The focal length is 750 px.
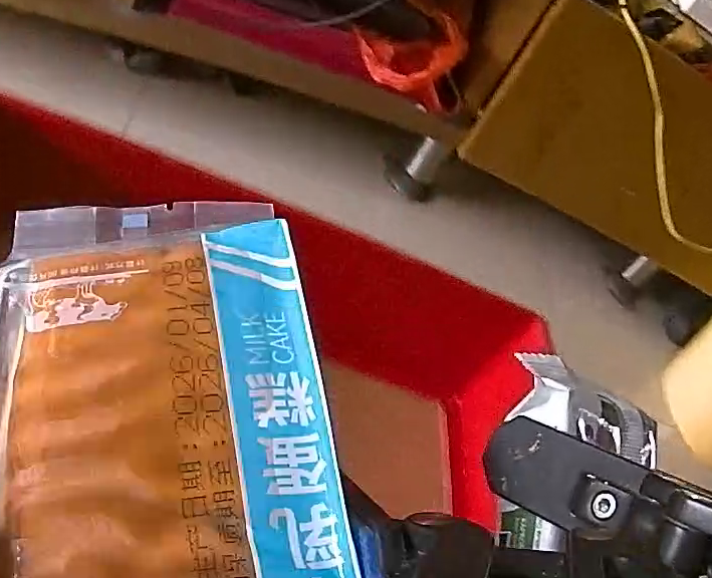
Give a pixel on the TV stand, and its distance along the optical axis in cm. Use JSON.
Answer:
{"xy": [629, 115], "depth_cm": 77.7}

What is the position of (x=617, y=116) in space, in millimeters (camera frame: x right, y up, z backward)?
(294, 185, -780)

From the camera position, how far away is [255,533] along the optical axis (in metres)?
0.12

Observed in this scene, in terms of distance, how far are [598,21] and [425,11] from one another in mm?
197

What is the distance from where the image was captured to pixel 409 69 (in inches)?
31.31

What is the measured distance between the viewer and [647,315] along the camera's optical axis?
1.10 meters

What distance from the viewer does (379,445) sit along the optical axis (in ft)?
1.09

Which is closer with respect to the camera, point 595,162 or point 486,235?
point 595,162

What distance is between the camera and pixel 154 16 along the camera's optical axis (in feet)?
2.46

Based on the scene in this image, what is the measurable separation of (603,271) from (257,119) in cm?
56.4

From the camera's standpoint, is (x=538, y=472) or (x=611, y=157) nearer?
(x=538, y=472)

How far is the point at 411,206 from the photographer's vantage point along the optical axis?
965mm

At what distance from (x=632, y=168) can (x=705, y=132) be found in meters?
0.10

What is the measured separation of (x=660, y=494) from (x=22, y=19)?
0.94m

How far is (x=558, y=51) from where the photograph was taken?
74.1 centimetres

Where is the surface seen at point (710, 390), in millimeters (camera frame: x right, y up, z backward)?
(481, -127, -920)

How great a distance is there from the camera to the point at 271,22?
76.4cm
